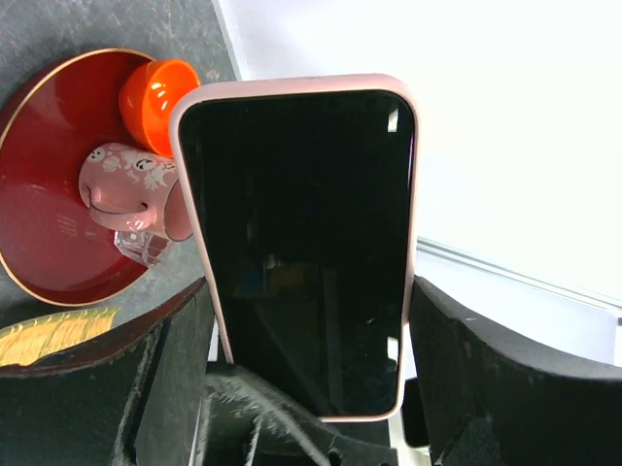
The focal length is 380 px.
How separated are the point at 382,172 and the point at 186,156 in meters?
0.061

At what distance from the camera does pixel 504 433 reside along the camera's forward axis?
7.0 cm

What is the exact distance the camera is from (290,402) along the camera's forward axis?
160mm

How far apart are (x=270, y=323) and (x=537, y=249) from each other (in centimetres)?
90.4

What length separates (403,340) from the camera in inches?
5.85

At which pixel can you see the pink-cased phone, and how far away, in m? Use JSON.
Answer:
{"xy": [306, 243], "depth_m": 0.132}

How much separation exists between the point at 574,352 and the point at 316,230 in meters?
1.037

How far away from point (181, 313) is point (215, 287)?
0.109 ft

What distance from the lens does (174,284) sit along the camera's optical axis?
69.4 centimetres

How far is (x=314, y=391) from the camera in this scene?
16.6cm

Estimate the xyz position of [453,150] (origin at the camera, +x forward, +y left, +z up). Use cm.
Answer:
(69.2, -24.9, 15.2)

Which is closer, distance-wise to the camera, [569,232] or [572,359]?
[572,359]

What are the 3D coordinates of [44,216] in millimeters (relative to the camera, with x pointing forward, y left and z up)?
(388, 281, 18)

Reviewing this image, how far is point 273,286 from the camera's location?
14.0 cm

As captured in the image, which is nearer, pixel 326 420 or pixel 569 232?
pixel 326 420

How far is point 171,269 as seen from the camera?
66.6 cm

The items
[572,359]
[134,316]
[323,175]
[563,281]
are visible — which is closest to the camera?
[572,359]

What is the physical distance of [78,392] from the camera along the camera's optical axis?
60 mm

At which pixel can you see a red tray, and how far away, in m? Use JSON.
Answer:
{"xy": [44, 183], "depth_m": 0.377}
